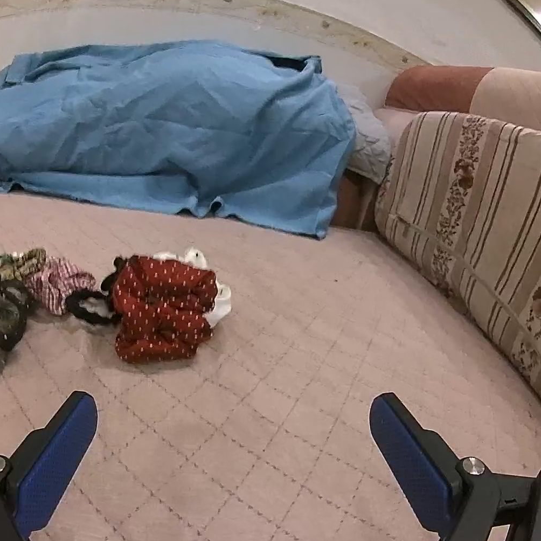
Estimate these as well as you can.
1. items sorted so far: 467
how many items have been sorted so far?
467 items have been sorted so far.
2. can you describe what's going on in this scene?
a gripper with two blue-padded fingers is held over a pale pink quilted surface. a few fabric hair ties are bunched together on the left, with a big blue cloth draped over something at the back. a patterned cushion leans along the right side.
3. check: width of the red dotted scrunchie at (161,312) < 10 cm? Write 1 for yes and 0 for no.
1
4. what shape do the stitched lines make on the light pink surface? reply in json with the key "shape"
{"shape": "diamond"}
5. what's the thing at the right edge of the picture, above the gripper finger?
a striped, floral cushion
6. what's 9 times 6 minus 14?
it's 40
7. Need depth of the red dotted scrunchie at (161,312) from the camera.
Approx. 24.0 cm
